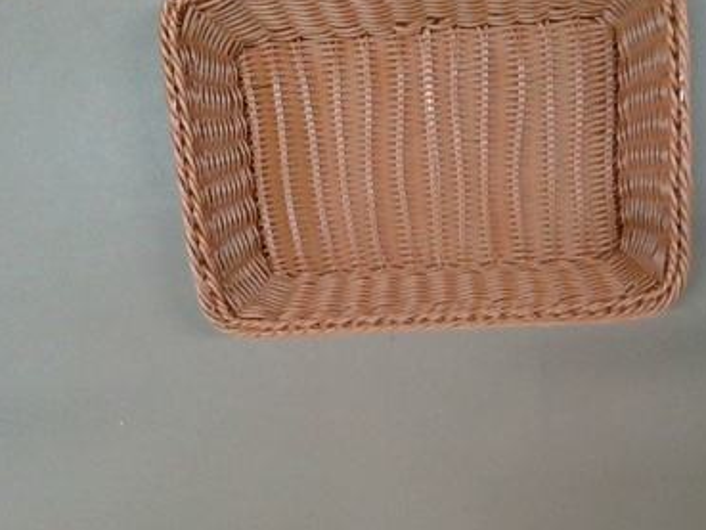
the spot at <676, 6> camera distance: 0.465 meters.
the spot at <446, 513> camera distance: 0.600 meters.
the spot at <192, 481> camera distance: 0.630 meters.
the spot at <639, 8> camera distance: 0.494 meters.
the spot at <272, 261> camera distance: 0.591 meters.
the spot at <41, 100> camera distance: 0.607 meters.
